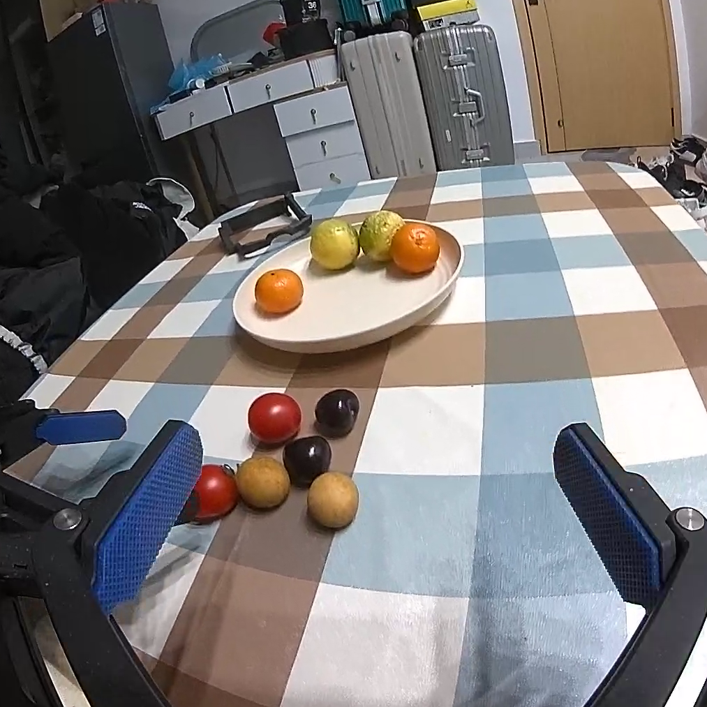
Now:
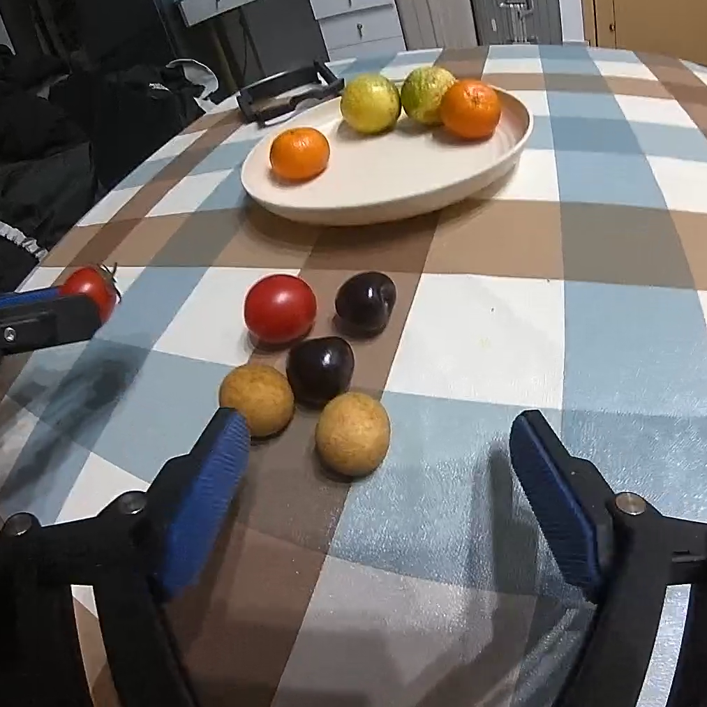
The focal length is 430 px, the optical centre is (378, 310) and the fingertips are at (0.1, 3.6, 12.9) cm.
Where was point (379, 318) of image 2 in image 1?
[347, 423]
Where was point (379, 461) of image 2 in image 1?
[352, 517]
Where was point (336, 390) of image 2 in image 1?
[319, 472]
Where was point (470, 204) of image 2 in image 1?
[415, 330]
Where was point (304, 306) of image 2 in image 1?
[293, 415]
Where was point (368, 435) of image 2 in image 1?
[344, 497]
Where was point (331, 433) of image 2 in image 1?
[318, 497]
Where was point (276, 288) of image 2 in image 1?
[271, 403]
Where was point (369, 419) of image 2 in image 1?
[344, 487]
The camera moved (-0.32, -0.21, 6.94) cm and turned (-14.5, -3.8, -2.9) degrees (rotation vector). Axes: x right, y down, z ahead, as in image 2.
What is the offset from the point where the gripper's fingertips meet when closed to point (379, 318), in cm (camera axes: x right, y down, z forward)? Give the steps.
Match in image 1: (347, 423)
Lens distortion: small
With the camera's turn undone = (347, 423) rotated by (14.5, 3.8, 2.9) degrees = (373, 311)
Parallax in y = 311 - 318 = -7 px, too small to triangulate
Depth ~ 17.0 cm
Right of the camera = (x - centre x) * depth / focal length = (379 - 378) * 17.0 / 430 = 0.0 cm
Down from the camera = (y - centre y) * depth / focal length = (318 - 310) * 17.0 / 430 = 0.3 cm
Offset = (right, down, depth) - fingertips = (0.0, 0.3, 17.0) - (0.1, 3.6, 12.9) = (-0.1, -3.3, 4.1) cm
Between the fingers? no
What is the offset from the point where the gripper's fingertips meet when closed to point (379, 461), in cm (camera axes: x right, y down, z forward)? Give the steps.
Match in image 1: (352, 517)
Lens distortion: too large to triangulate
Depth ~ 13.0 cm
Right of the camera ~ 0.0 cm
Down from the camera ~ 4.8 cm
Offset = (right, down, depth) - fingertips = (0.0, 4.8, 13.0) - (0.1, 3.6, 12.9) = (-0.1, 1.2, 0.1) cm
Between the fingers? maybe
